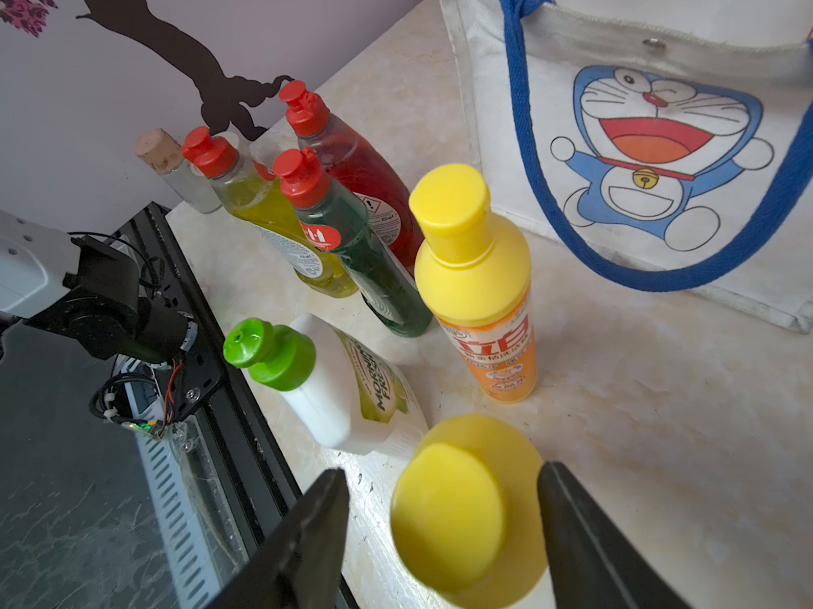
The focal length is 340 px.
Question: How far are the tips of the gripper jaws from the white bottle located at (344, 390)?
Answer: 121 millimetres

Question: How far are the tips of the gripper jaws from the tall orange plastic dish-soap bottle located at (474, 254)?
Answer: 75 millimetres

Question: How far are the tips of the gripper jaws from the yellow cap located at (450, 196)?
Answer: 86 millimetres

Question: How far are the tips of the gripper jaws from the bag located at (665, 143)?
Answer: 270 millimetres

